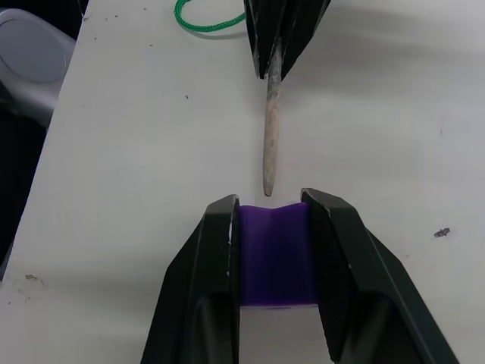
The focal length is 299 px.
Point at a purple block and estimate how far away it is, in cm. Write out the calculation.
Location: (276, 249)
Endpoints: (274, 208), (279, 307)
Span in pixels = √((279 − 274)² + (307 − 208)²) = 99 px
Physical span ≈ 2.6 cm
Depth = focal length × physical span / span in pixels = 299 × 2.6 / 99 = 7.9 cm
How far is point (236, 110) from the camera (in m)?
0.129
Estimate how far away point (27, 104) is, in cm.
29.7
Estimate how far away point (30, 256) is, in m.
0.105
